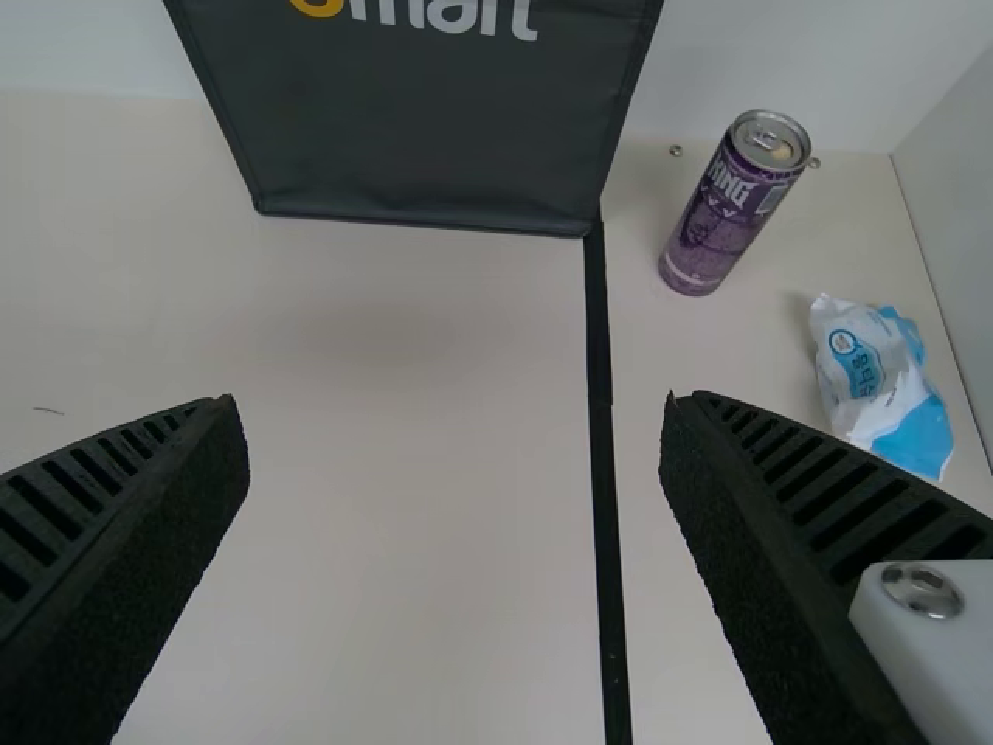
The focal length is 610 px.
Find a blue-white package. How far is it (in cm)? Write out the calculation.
Pixel: (885, 407)
Edges: (824, 404), (921, 374)
Size in the image = √((921 - 824)² + (404 - 374)²) = 102 px
Physical size ≈ 7.1 cm
Distance from the camera = focal length × physical size / size in the image = 610 × 7.1 / 102 = 42.5 cm
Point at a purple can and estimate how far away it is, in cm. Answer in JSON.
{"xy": [761, 159], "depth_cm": 39.5}
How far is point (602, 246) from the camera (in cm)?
54.1
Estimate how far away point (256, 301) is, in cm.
49.2
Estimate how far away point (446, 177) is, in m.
0.486
